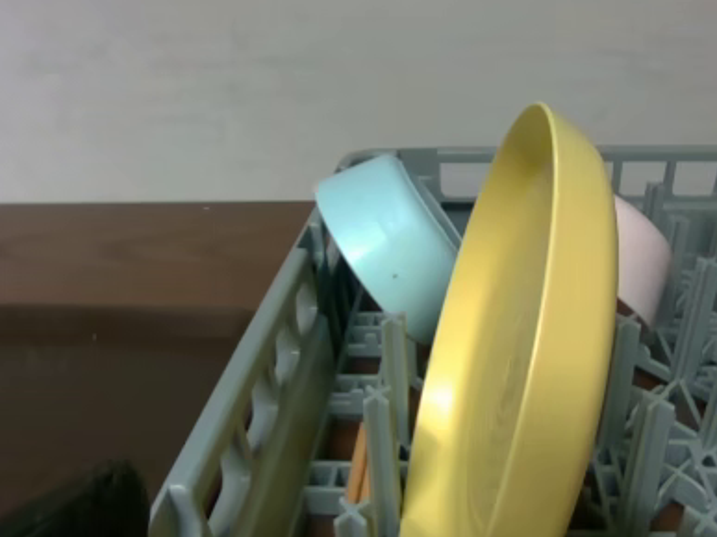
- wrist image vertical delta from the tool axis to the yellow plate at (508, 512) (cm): down by 1
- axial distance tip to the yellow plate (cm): 1
